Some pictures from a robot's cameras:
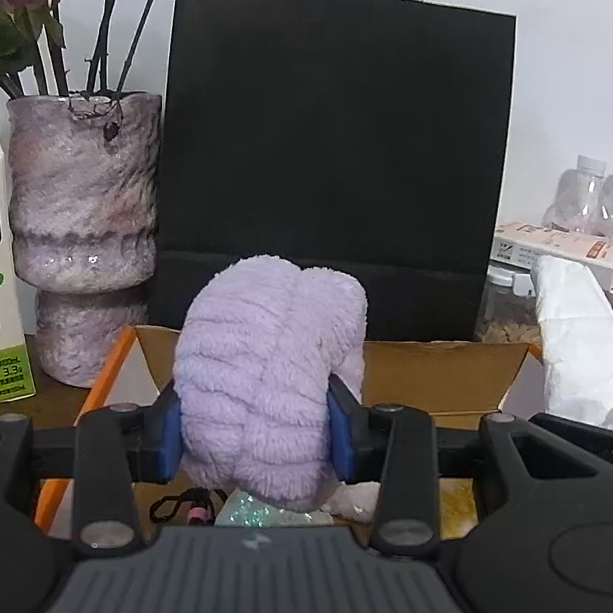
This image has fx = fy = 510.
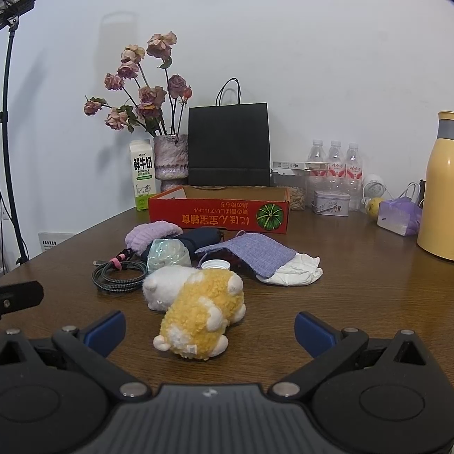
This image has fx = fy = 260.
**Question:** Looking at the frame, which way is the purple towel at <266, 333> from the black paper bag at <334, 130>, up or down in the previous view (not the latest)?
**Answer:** Down.

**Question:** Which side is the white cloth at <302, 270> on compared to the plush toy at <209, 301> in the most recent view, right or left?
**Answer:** Right.

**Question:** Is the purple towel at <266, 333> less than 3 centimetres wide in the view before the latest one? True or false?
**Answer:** False.

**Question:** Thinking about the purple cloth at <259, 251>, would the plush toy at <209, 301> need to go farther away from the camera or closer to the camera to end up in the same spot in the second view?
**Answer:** Farther.

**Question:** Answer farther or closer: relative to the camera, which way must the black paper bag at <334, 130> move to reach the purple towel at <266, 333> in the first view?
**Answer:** Closer.

